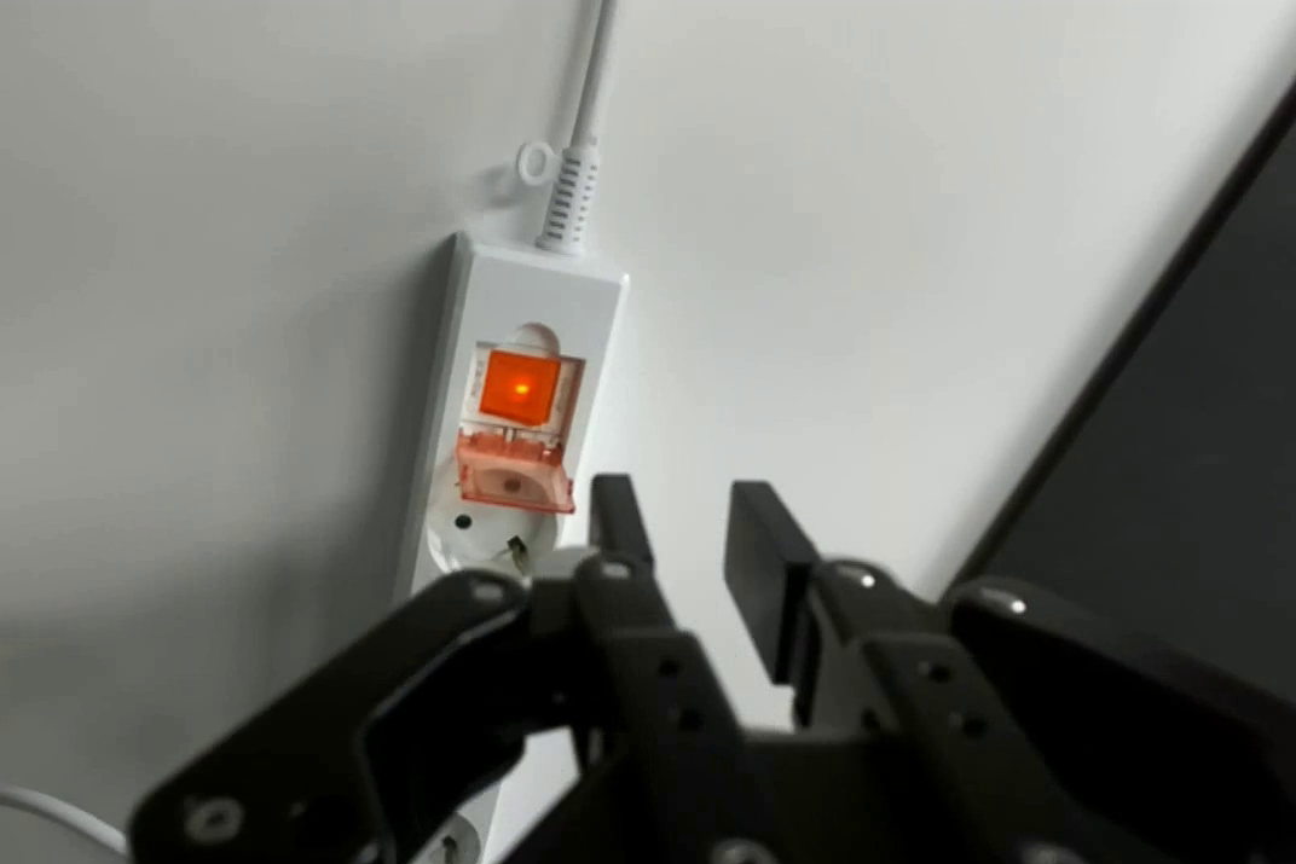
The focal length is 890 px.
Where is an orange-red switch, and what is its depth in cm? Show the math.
Position in the image: (519, 376)
Endpoints: (485, 380), (554, 394)
Span in pixels = sqrt((554 - 485)^2 + (394 - 380)^2) = 70 px
Physical span ≈ 2.1 cm
Depth = focal length * physical span / span in pixels = 890 * 2.1 / 70 = 26.7 cm
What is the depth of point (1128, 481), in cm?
34.6
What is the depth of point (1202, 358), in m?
0.331
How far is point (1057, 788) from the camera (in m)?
0.078
